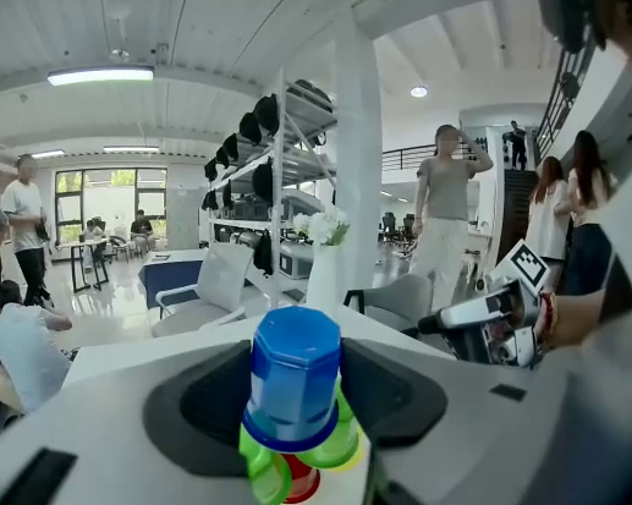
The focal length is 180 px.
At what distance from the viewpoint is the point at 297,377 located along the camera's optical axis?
78 mm

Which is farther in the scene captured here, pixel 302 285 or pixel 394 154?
pixel 394 154

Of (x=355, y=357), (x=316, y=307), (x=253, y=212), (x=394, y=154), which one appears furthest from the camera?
(x=394, y=154)

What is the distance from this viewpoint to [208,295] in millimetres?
1077

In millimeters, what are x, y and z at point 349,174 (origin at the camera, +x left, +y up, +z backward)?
(-219, 501, -1135)

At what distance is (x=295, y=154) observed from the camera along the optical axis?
106.0cm

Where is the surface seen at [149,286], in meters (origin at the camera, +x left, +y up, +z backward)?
(1.419, -0.306, -1.206)

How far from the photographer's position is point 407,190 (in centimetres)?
611.9

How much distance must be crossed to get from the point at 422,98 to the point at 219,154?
6743 millimetres

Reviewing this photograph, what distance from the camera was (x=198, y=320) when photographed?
0.955 meters

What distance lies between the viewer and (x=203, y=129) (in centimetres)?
289.9

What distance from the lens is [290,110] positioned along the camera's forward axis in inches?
43.99

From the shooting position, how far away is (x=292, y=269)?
1.320 meters

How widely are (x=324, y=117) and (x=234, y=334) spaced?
4.960 ft

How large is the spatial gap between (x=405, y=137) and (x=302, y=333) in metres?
7.288

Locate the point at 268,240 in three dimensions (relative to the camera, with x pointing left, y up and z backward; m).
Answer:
(0.273, 0.071, -1.031)

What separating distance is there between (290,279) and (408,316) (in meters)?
0.827

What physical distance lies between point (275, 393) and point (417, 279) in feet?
3.713

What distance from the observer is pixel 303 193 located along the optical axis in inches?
48.78

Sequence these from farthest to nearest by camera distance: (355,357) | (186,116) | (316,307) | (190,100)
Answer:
(186,116)
(190,100)
(316,307)
(355,357)

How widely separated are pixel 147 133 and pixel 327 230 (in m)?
4.319

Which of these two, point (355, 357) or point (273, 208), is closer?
point (355, 357)

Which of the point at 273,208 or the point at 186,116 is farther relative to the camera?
the point at 186,116
